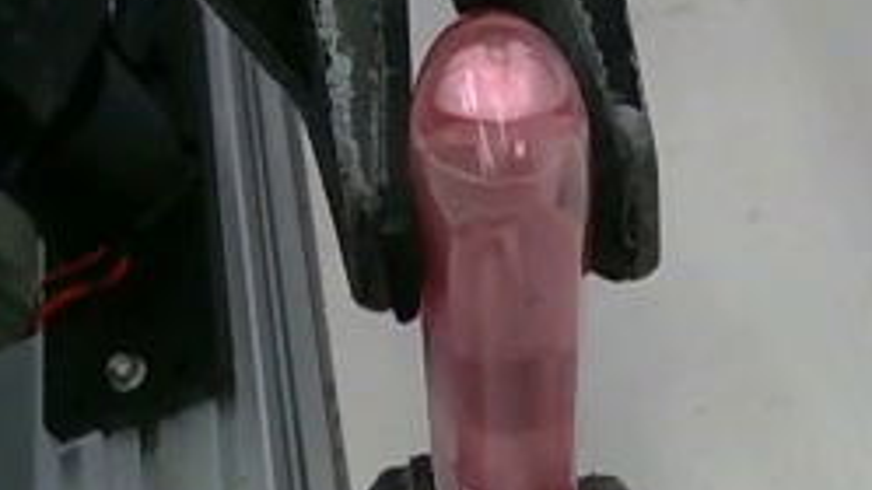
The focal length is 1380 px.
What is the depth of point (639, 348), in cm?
42.6
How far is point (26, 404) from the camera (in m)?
0.495
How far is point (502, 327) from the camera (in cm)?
10.0
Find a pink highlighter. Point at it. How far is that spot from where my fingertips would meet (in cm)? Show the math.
Where the fingertips would meet: pixel (505, 439), depth ≈ 14.9 cm
Pink highlighter: pixel (502, 127), depth ≈ 9.5 cm
Forward = object depth − fingertip depth = 9.5 − 14.9 = -5.4 cm
Right of the fingertips ≈ 0.0 cm
Down from the fingertips ≈ -2.8 cm
Total distance = √(forward² + right² + down²) = √((-5.4)² + 0.0² + (-2.8)²) = 6.1 cm
